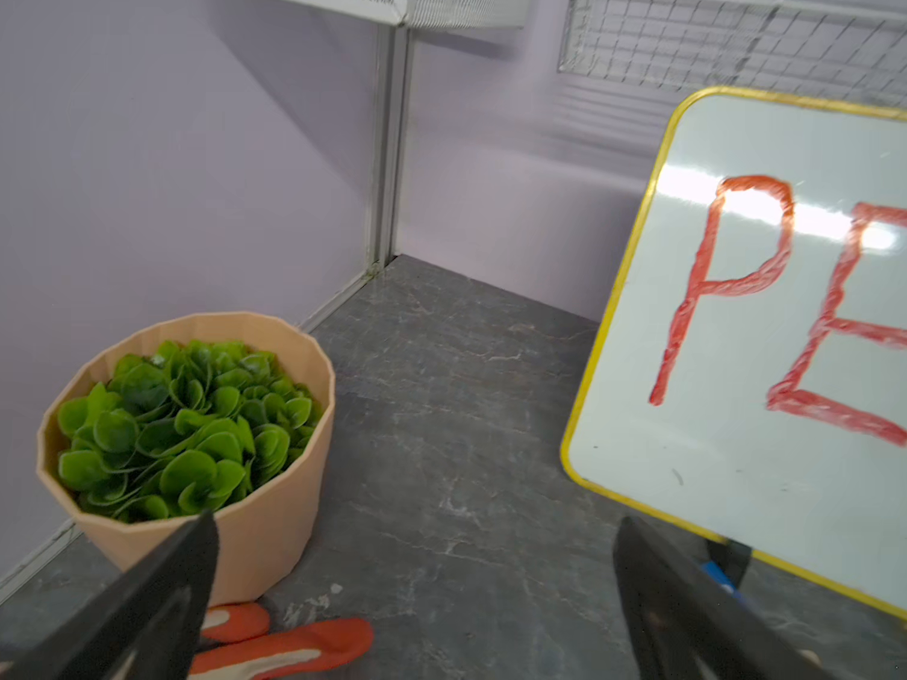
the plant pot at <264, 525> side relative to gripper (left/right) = left
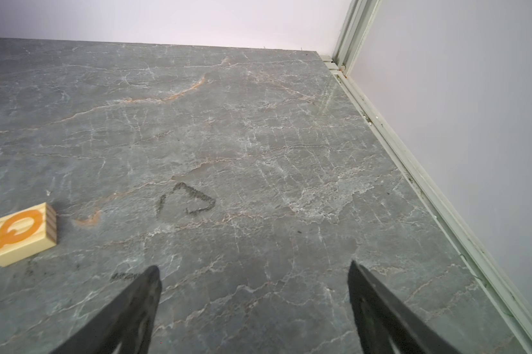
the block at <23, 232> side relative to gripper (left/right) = left
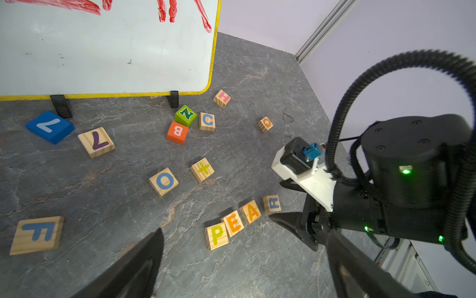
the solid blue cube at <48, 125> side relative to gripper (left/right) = left
